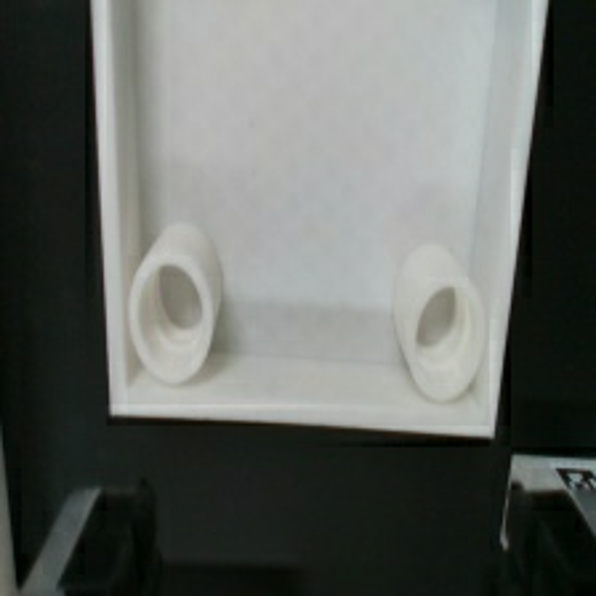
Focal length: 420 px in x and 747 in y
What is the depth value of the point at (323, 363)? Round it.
around 20 centimetres

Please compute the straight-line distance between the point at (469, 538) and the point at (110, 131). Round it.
around 21 centimetres

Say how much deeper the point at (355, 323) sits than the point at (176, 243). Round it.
around 3 centimetres

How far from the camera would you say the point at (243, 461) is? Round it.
around 21 centimetres

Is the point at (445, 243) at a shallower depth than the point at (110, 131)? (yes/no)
no

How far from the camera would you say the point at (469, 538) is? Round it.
around 23 centimetres

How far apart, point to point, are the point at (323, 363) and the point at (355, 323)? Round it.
around 2 centimetres

